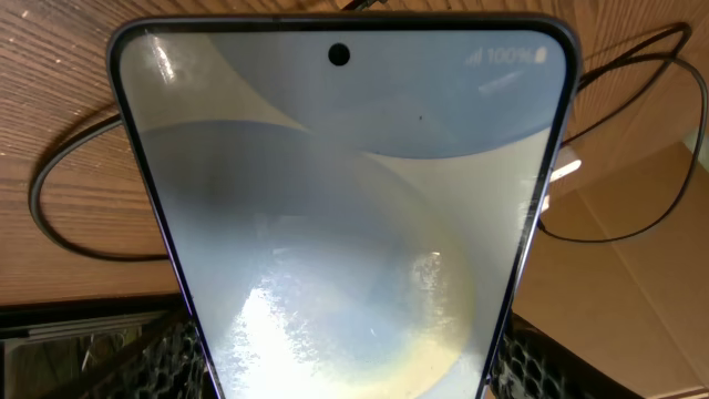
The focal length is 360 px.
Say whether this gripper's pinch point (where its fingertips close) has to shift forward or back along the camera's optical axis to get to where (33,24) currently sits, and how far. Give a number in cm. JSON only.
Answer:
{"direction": "forward", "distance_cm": 2.5}

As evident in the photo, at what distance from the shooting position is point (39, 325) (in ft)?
1.083

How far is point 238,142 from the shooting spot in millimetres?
62

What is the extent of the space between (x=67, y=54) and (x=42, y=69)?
0.039 ft

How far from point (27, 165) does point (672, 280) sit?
0.970 metres

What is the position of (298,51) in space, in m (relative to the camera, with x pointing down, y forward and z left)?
(-0.023, 0.055, 0.009)

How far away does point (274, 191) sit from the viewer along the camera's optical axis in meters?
0.067

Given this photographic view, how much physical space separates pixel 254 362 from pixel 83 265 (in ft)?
0.896

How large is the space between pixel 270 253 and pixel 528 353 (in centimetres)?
5.7

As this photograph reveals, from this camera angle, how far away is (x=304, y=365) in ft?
0.298

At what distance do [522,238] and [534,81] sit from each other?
31 mm

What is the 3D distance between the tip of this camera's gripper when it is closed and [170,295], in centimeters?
40.8

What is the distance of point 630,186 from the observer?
2.529 ft

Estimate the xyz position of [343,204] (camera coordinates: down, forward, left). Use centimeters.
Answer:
(0.1, 6.8, 0.2)

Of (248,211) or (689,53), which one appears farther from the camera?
(689,53)

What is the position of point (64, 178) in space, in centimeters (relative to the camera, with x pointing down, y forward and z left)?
(-1.1, 19.1, 15.6)

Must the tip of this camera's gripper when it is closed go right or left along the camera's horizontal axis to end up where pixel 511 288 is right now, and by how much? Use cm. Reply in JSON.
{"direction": "right", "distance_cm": 3.5}

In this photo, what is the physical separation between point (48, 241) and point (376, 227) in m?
0.268

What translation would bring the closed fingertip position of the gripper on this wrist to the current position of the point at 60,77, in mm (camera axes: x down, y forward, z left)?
(-82, 44, 115)

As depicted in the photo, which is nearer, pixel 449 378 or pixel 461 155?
pixel 461 155

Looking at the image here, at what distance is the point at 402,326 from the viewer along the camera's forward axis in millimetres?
84

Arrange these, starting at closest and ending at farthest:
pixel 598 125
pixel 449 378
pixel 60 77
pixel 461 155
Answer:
pixel 461 155 → pixel 449 378 → pixel 60 77 → pixel 598 125

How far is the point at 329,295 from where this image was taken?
7.9 centimetres

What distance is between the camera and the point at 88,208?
0.221 meters

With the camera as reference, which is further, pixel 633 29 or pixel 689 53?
pixel 689 53

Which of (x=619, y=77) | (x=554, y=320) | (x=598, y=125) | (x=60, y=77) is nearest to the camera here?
(x=60, y=77)

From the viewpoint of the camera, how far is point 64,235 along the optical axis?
0.237 meters
